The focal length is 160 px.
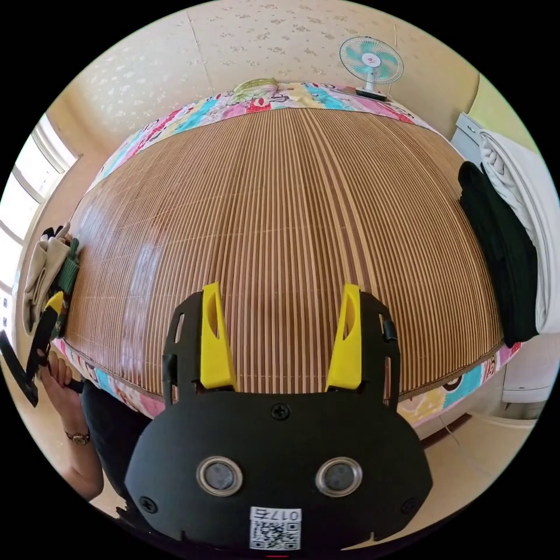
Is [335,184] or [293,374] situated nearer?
[293,374]

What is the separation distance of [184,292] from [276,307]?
0.480 feet

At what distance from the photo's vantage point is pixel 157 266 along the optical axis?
248 millimetres

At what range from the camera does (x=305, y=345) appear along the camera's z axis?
19.4cm

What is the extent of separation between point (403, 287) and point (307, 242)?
16.4 cm

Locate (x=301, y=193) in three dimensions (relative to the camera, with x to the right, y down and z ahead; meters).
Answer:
(0.036, -0.169, 0.272)

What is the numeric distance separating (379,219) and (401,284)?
4.82 inches

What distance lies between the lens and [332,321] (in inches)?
7.93

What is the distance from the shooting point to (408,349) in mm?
180

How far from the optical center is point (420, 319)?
0.626 ft

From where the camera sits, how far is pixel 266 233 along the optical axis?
0.251 m

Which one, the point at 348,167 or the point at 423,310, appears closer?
the point at 423,310

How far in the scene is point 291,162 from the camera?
0.307 m

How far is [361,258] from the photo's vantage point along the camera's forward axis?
227mm

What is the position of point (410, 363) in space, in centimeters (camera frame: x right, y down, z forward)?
(18.2, 10.9, 17.4)

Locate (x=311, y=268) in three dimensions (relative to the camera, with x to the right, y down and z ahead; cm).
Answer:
(4.2, -2.5, 22.6)

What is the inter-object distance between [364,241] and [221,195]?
28.1cm

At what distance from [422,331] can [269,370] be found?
0.749ft

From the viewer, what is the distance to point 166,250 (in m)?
0.257

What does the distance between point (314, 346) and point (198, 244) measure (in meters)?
0.242
